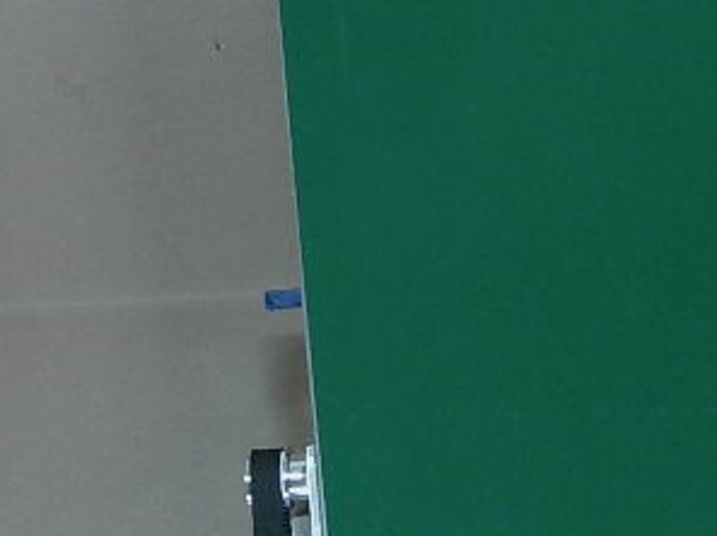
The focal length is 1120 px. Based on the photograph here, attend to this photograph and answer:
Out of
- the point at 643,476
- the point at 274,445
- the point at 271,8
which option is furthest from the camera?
the point at 274,445

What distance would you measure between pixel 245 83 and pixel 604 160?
0.438 feet

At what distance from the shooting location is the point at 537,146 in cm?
31.6

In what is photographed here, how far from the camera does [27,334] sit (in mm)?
411

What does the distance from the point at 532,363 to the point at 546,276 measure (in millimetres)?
27

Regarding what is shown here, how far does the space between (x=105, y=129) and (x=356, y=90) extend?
4.62 inches

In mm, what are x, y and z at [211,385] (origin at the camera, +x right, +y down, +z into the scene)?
(-53, 42, 412)

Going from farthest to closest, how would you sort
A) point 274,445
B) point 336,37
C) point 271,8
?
1. point 274,445
2. point 271,8
3. point 336,37

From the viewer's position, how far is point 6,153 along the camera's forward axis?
1.297 ft

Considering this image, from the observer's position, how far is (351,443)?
13.30 inches

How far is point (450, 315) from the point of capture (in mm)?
328

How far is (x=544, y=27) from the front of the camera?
30.8cm

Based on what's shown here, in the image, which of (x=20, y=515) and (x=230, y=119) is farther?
(x=20, y=515)

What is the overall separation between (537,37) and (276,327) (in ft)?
0.498

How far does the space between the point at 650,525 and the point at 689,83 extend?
0.441 ft

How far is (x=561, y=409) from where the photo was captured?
1.096 ft

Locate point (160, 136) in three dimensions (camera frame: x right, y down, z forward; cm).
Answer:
(-6.9, -4.6, 39.1)

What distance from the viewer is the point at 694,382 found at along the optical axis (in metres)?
0.331

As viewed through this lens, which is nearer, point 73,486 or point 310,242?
point 310,242

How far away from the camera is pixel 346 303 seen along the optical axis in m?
0.328

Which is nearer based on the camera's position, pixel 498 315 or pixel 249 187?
pixel 498 315

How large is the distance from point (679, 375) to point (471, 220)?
0.078 m

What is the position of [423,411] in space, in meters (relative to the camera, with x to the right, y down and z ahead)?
(0.020, 0.043, 0.335)
